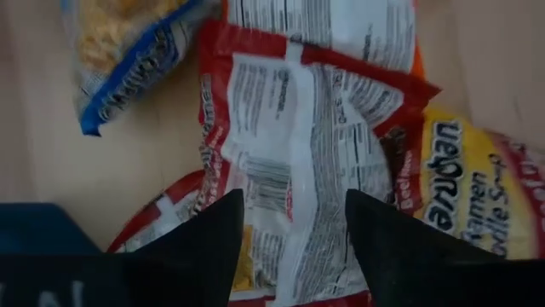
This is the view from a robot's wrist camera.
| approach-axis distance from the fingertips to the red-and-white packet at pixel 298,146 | 26 mm. |
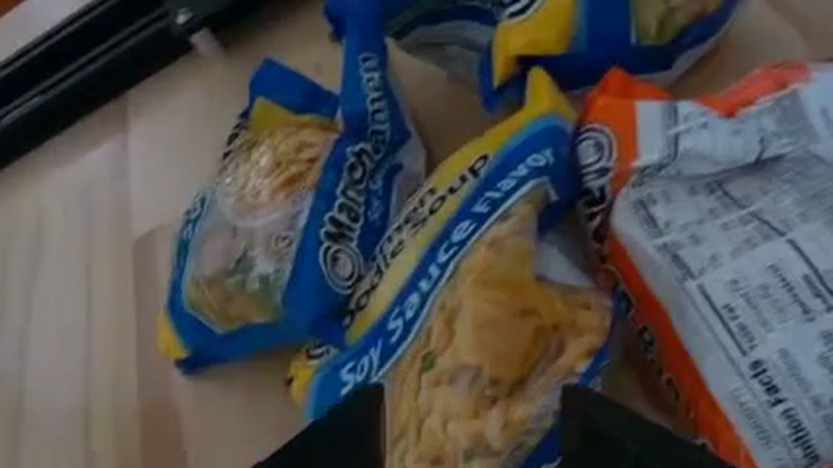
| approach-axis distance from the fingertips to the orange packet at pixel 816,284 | 32 mm. |
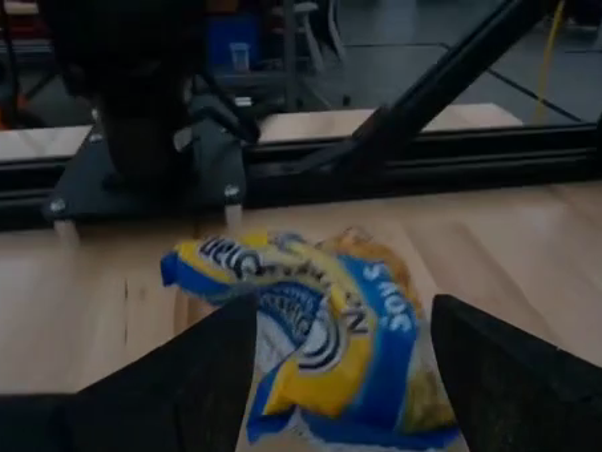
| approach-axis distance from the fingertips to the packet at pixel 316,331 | 25 mm. |
